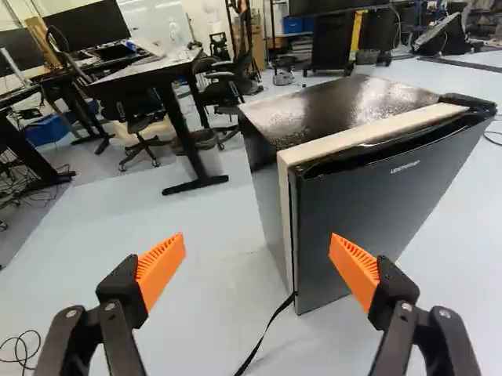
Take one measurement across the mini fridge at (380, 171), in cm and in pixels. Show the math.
Real span ~ 65.5 cm
Endpoints: (355, 75), (401, 251)
Apparent span = sqrt((401 - 355)**2 + (251 - 75)**2) = 182 px
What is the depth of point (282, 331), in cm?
78.8
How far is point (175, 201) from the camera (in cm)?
147.4
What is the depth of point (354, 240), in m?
0.521
